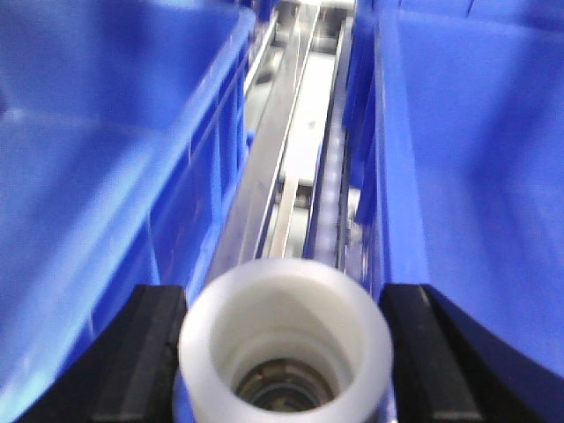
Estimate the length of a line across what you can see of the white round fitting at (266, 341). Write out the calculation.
Actual span ≈ 4.3 cm
Edge pixels: (180, 341), (389, 341)
Span in the image = 389 - 180 = 209 px
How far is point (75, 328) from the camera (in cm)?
15.4
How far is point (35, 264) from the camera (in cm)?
38.9
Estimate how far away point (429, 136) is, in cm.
47.0
